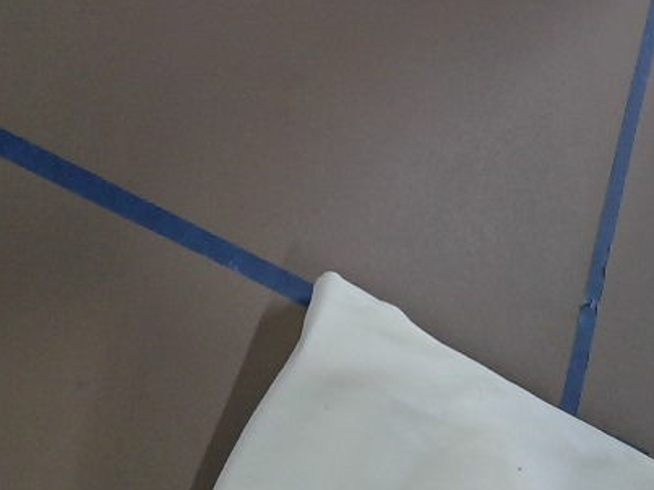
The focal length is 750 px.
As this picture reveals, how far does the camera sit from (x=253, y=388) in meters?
0.296

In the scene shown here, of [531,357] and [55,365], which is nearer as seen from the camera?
[55,365]

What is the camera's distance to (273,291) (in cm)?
30.8

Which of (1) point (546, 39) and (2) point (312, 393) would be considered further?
(1) point (546, 39)

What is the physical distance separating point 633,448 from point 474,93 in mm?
188

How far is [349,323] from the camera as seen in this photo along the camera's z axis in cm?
31.2

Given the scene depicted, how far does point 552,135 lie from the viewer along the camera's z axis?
1.272ft

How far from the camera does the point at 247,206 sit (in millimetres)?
313

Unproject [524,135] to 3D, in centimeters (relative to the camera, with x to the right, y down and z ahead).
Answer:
(10.1, -5.6, 38.1)

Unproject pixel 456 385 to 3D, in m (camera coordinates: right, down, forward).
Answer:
(0.056, 0.061, 0.322)

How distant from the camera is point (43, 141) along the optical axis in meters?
0.292

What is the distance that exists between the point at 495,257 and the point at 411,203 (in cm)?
4.9

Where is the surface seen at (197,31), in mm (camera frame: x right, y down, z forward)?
(-56, -92, 331)

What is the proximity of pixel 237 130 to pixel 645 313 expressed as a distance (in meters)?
0.224

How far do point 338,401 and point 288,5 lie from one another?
0.181 m

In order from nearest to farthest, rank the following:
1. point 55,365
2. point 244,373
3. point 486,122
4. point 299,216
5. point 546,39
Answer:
point 55,365, point 244,373, point 299,216, point 486,122, point 546,39

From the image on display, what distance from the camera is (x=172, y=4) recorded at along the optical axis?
330mm

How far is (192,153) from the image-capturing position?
12.25 inches

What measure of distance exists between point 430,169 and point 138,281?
0.144 m

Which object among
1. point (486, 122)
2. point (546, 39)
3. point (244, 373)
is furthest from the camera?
point (546, 39)

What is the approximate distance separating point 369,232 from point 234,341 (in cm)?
7.7

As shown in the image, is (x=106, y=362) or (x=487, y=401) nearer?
(x=106, y=362)

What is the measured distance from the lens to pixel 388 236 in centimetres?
33.5
